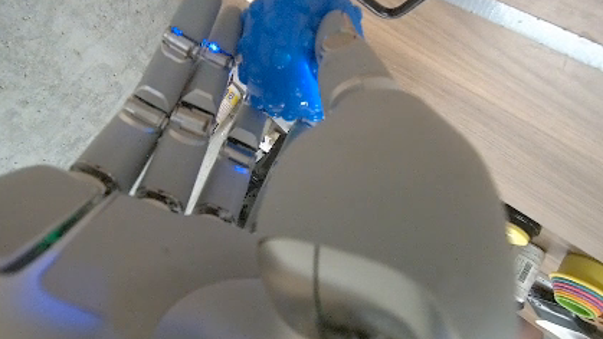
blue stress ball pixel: (287, 40)
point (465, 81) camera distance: 33 cm.
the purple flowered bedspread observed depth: No purple flowered bedspread visible.
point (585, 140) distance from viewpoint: 31 cm.
